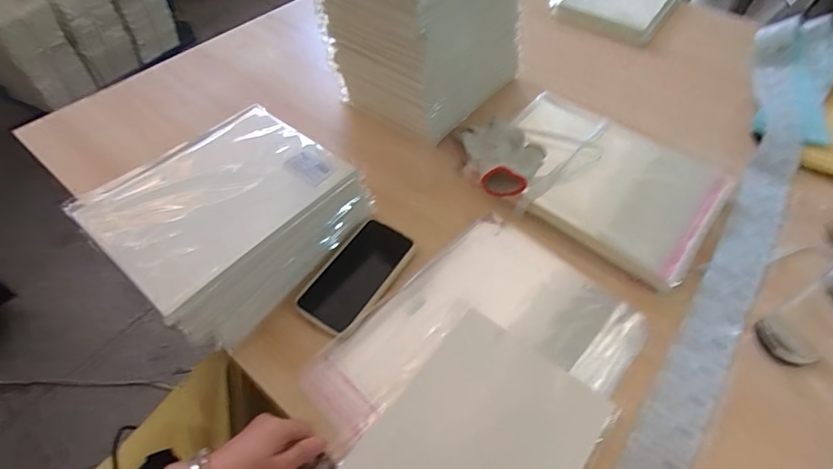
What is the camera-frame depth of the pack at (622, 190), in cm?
66.9
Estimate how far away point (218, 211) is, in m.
0.506
